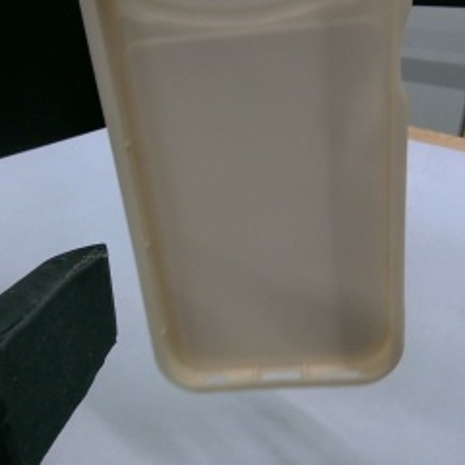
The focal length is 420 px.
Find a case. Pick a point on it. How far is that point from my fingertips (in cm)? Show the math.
Where the fingertips would meet: at (305, 256), depth ≈ 11.2 cm
Case: at (250, 92), depth ≈ 11.4 cm
Ahead = object depth − fingertip depth = 11.4 − 11.2 = 0.2 cm
Right of the fingertips ≈ -1.5 cm
Down from the fingertips ≈ -4.4 cm
Distance = √(ahead² + right² + down²) = √(0.2² + (-1.5)² + (-4.4)²) = 4.7 cm
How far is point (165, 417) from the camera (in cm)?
17.8
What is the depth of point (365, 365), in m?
0.136
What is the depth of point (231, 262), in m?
0.129
